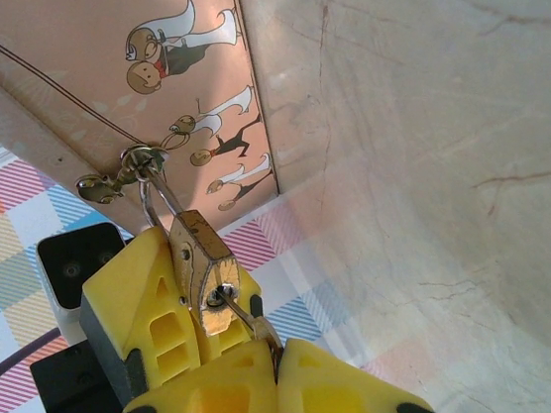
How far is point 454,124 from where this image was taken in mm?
60

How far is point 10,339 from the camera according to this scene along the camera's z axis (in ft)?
2.386

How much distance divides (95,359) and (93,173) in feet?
0.266

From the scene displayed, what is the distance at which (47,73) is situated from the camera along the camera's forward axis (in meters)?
0.116

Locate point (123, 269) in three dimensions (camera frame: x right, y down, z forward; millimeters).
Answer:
(-51, 21, 128)

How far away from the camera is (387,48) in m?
0.065

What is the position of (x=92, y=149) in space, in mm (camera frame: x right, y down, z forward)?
(-71, -22, 150)

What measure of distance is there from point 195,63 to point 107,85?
0.032m

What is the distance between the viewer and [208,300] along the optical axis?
0.398 ft

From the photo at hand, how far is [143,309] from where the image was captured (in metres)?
0.121

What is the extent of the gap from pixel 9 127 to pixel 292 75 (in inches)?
3.63

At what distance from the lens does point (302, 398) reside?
2.67 inches

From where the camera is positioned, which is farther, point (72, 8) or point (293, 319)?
point (293, 319)

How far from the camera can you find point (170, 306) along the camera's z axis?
128 millimetres

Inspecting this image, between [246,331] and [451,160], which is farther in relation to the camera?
[246,331]

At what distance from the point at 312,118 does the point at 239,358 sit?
0.073 metres

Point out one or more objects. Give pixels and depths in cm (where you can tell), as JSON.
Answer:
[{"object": "key", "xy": [254, 323]}, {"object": "small brass padlock", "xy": [204, 263], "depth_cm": 11.5}, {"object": "hasp", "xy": [140, 159], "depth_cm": 16.3}]

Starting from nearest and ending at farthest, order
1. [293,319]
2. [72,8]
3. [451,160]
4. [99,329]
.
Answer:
[451,160] → [72,8] → [99,329] → [293,319]
